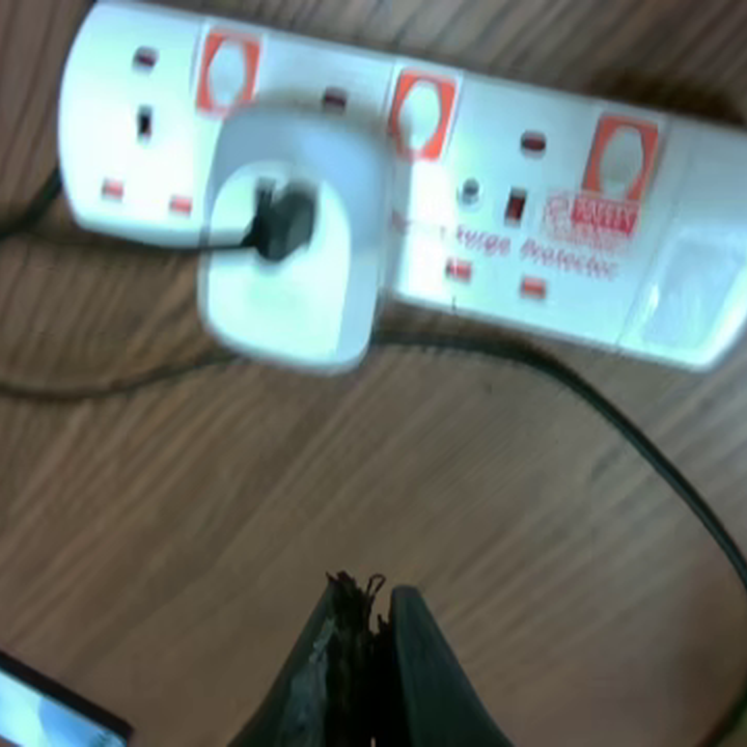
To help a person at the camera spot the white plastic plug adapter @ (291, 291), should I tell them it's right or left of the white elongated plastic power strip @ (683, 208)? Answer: Left.
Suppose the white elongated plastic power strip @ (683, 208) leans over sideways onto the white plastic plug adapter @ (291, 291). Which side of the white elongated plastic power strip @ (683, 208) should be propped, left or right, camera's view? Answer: Left.
